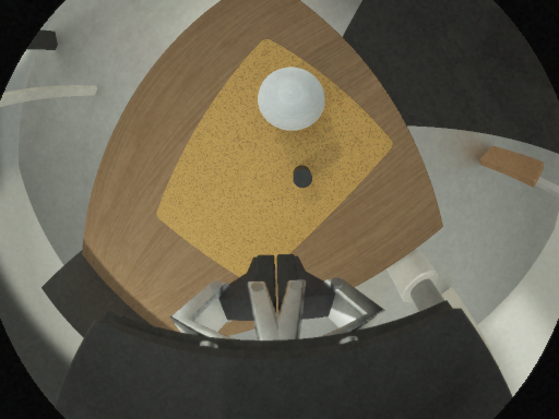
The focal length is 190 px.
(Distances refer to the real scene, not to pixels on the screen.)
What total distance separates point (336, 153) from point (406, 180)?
0.112 metres

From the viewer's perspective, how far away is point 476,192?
762 mm

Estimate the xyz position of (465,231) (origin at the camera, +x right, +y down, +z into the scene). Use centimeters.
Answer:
(138.3, 16.6, 88.4)

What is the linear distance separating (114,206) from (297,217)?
1.190 ft

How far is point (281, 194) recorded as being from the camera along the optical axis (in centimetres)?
24.0

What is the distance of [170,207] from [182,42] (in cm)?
25.5

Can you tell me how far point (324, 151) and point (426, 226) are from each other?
8.47 inches

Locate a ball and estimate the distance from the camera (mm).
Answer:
(290, 98), 135 mm

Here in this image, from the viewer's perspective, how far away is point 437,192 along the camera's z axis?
2.645ft

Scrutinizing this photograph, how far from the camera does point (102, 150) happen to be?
2.765 feet

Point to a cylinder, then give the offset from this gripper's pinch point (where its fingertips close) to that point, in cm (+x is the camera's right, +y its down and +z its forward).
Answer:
(301,176), offset (2.6, -6.5, 11.9)

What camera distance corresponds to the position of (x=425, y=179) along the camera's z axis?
0.213 m

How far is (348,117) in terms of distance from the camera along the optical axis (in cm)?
19.4

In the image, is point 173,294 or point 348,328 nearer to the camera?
point 348,328

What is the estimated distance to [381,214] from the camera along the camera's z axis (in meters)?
0.241

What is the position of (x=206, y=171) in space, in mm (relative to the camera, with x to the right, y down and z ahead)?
(-98, -51, 235)

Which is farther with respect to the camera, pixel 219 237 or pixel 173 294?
pixel 173 294

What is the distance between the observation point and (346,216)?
9.69 inches

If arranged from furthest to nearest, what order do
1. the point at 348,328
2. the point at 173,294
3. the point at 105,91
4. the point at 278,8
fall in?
the point at 105,91 > the point at 173,294 > the point at 278,8 > the point at 348,328
